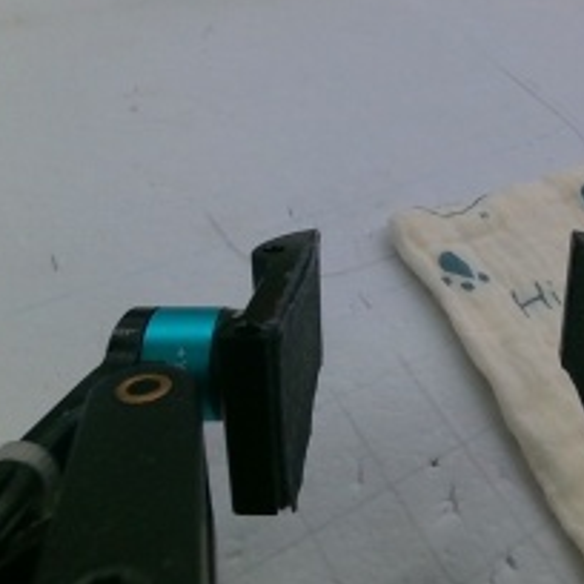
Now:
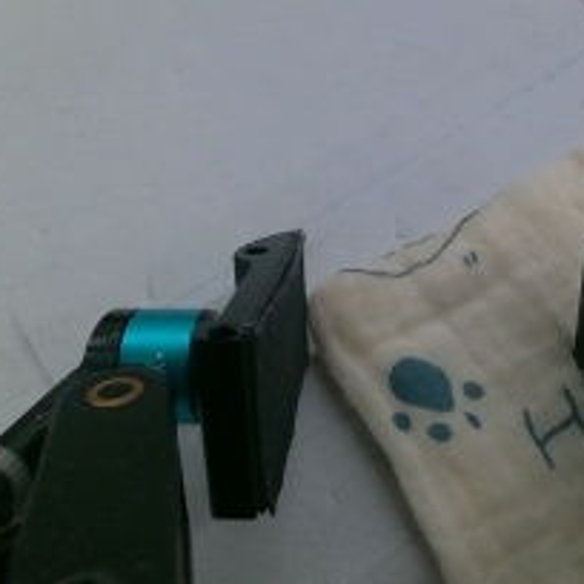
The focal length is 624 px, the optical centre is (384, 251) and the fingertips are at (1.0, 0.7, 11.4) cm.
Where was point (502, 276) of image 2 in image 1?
[502, 226]
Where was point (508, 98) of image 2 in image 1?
[504, 149]
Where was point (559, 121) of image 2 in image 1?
[534, 164]
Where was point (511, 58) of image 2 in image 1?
[506, 130]
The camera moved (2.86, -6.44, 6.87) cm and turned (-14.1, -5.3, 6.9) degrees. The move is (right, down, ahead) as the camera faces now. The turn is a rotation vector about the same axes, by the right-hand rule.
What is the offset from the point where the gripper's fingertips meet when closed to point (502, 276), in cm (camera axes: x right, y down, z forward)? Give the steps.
Match in image 1: (502, 226)
Lens distortion: small
Corrected for the turn = (502, 226) rotated by (14.1, 5.3, -6.9) degrees = (556, 46)
Disparity in y = 46 - 276 = -230 px
Pixels from centre = 46 - 251 = -205 px
Depth = (focal length · move down - pixels from centre · move ahead) / disparity = (624 · (-6.44) - (-205) · 6.87) / (-230) = (-4018.56 - (-1408.35)) / (-230) = -2610.21 / (-230) = 11.3 cm
Right of the camera = (x - centre x) · depth / focal length = (502 - 384) · 11.3 / 624 = 2.1 cm
Down from the camera = (y - centre y) · depth / focal length = (276 - 251) · 11.3 / 624 = 0.5 cm
Offset = (right, down, depth) - fingertips = (2.1, 0.5, 11.3) - (1.0, 0.7, 11.4) = (1.1, -0.2, -0.1) cm
Would closing now pinch that exact spot? yes
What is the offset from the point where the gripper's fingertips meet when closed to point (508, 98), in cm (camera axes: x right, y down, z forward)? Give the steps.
Match in image 1: (504, 149)
Lens distortion: small
Corrected for the turn = (504, 149) rotated by (14.1, 5.3, -6.9) degrees = (553, -42)
Disparity in y = -42 - 98 = -140 px
Pixels from centre = -42 - 251 = -293 px
Depth = (focal length · move down - pixels from centre · move ahead) / disparity = (624 · (-6.44) - (-293) · 6.87) / (-140) = (-4018.56 - (-2012.91)) / (-140) = -2005.65 / (-140) = 14.3 cm
Right of the camera = (x - centre x) · depth / focal length = (508 - 384) · 14.3 / 624 = 2.8 cm
Down from the camera = (y - centre y) · depth / focal length = (98 - 251) · 14.3 / 624 = -3.5 cm
Offset = (right, down, depth) - fingertips = (2.8, -3.5, 14.3) - (1.0, 0.7, 11.4) = (1.8, -4.2, 2.9) cm
Would closing now pinch that exact spot? no
